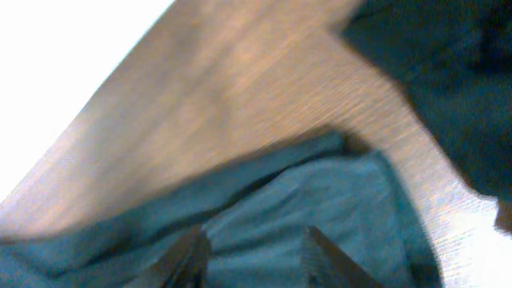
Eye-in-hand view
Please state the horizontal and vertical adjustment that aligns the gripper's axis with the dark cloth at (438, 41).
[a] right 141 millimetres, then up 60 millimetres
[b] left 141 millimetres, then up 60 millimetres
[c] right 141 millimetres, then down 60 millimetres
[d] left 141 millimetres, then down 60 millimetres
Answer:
a
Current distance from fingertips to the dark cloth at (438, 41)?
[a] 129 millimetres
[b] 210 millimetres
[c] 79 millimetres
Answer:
b
